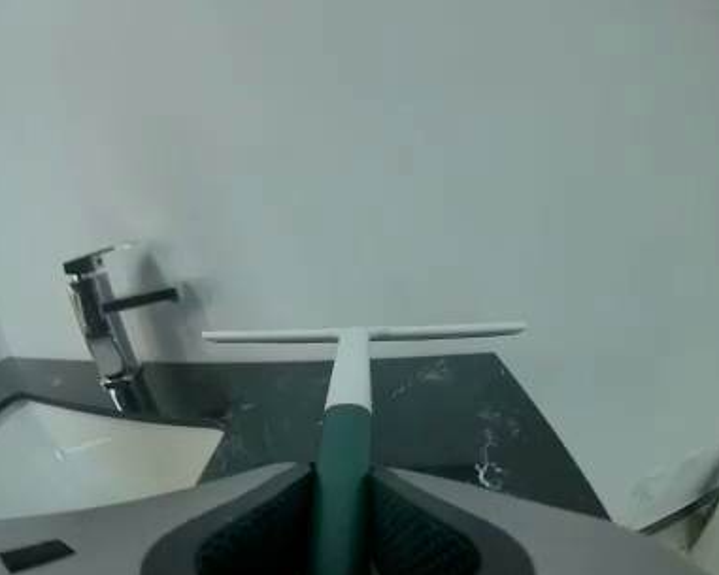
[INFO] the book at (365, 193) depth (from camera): book not found
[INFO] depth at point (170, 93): 249 mm
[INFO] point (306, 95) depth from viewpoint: 246 mm
